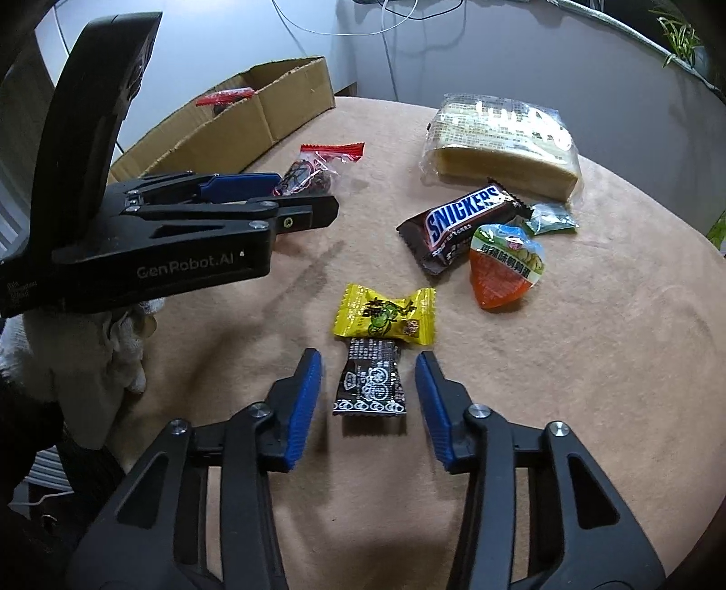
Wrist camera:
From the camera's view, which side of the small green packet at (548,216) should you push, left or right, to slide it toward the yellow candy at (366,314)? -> Right
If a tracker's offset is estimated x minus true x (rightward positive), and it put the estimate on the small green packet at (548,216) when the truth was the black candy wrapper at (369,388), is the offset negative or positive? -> Positive
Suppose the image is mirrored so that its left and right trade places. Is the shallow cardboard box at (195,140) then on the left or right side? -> Right
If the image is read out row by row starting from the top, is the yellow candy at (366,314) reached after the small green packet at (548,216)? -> Yes
